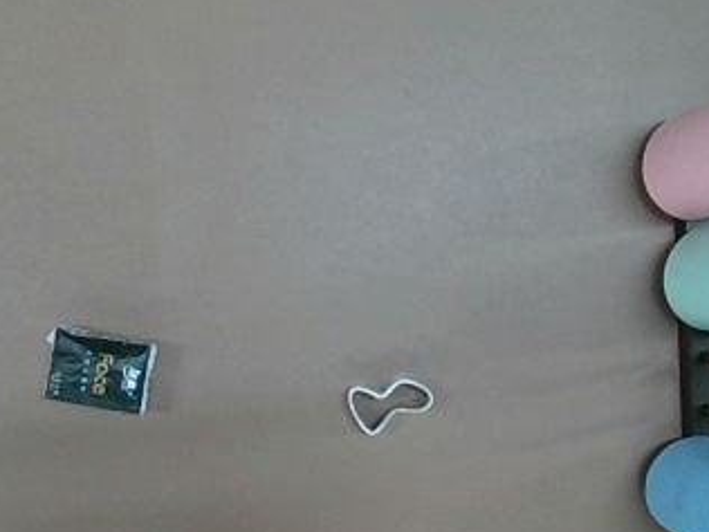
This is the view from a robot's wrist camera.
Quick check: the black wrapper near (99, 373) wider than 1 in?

yes

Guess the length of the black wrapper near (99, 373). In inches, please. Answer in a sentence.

My estimate is 3.0 in.

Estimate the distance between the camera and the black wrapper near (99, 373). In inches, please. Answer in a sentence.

It's roughly 25.6 in from the lens.

